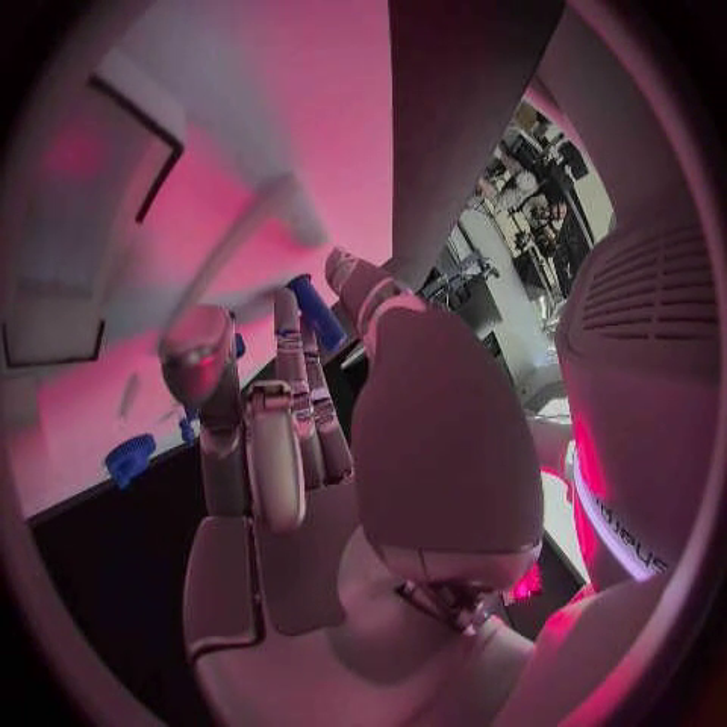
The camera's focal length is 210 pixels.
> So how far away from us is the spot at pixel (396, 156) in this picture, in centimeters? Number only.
9.0
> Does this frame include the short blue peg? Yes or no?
Yes
